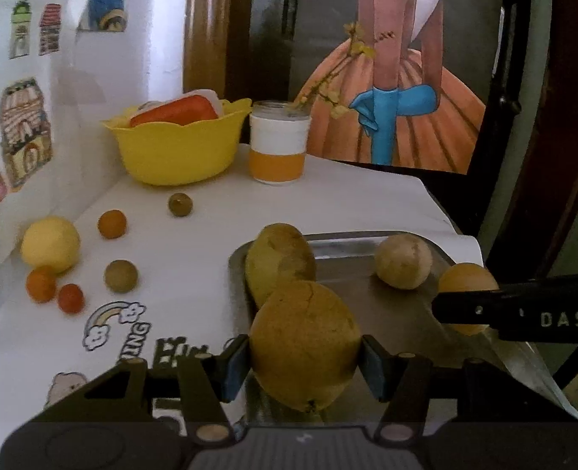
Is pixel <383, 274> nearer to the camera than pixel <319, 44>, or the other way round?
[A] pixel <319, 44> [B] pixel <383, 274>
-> B
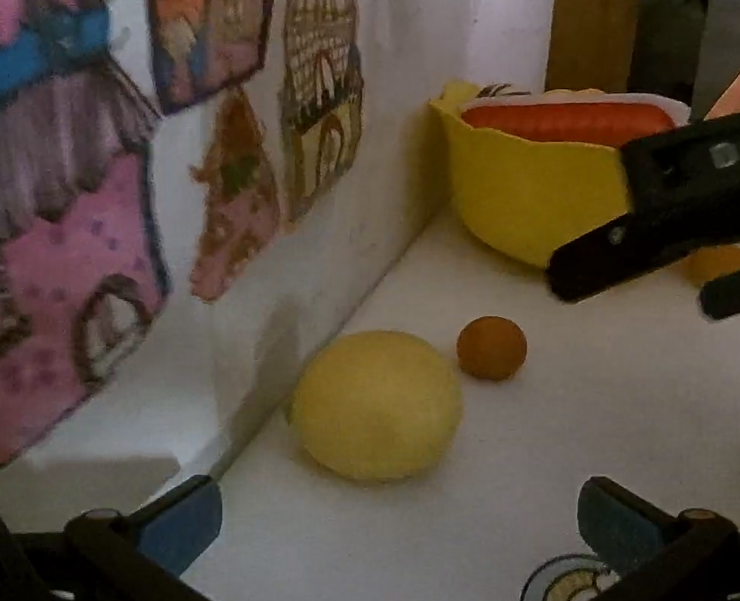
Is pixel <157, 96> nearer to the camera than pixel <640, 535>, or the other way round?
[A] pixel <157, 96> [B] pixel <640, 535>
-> B
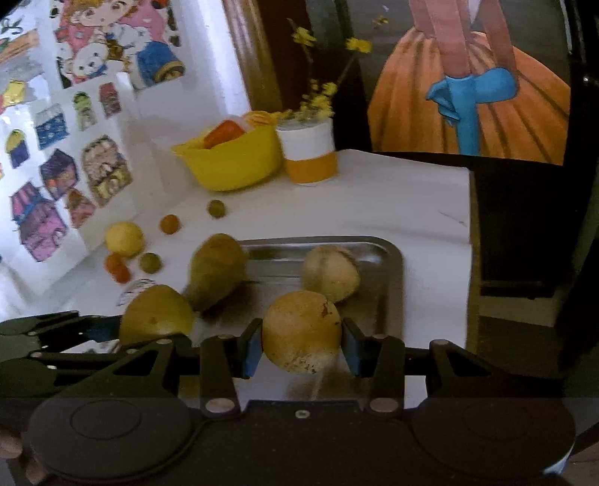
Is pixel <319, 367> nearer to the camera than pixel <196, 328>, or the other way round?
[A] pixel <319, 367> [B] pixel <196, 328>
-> A
